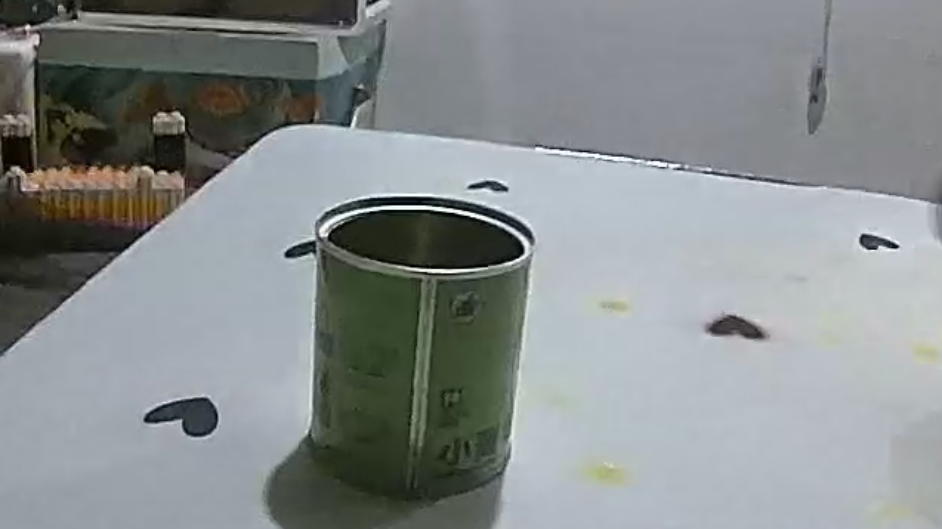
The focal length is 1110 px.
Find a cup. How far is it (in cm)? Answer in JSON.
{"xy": [420, 365], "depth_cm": 34.6}
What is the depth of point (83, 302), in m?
0.494
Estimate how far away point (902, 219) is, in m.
0.692
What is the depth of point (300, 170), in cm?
69.5
